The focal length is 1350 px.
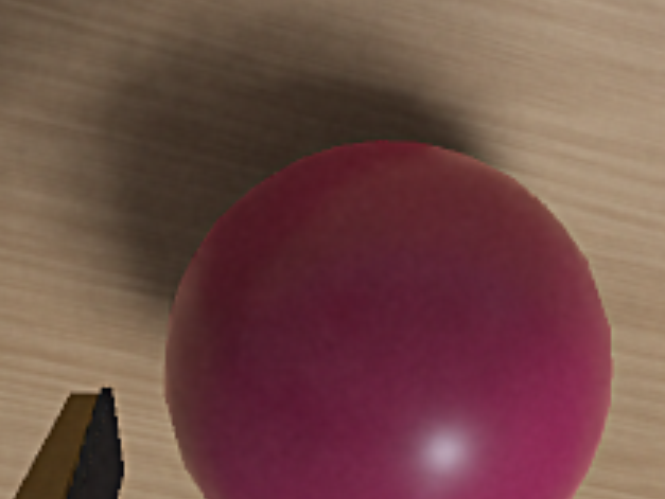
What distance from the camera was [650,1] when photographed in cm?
20.8

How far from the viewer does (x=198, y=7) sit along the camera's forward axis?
20.5 cm

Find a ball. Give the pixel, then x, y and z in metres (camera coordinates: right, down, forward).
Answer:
(389,367), at (0.007, 0.015, 0.172)

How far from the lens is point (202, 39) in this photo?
8.20 inches

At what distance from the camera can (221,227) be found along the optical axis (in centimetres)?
19.5

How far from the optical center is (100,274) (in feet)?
0.768

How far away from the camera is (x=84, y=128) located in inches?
8.54
